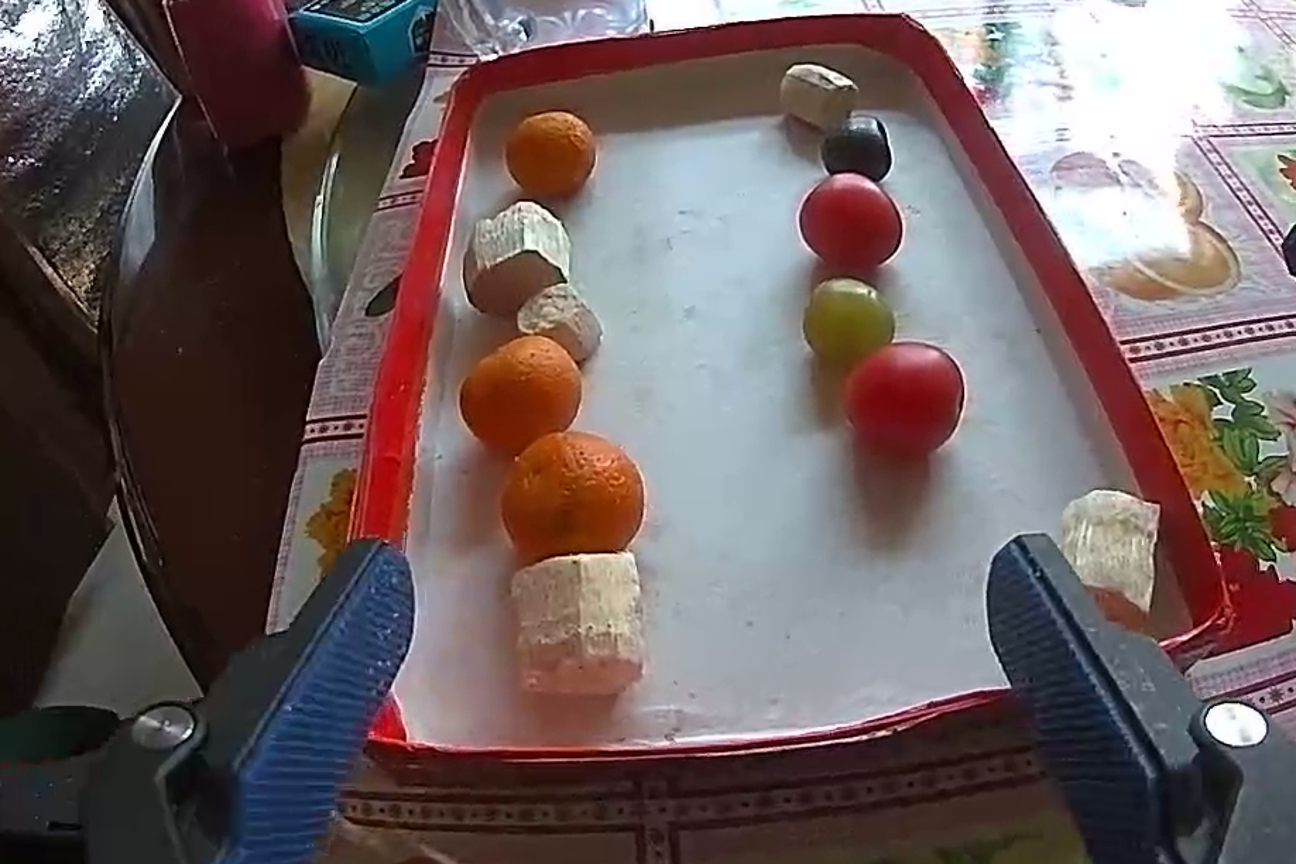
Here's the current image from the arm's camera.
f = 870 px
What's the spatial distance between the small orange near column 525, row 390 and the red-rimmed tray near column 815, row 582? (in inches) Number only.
4

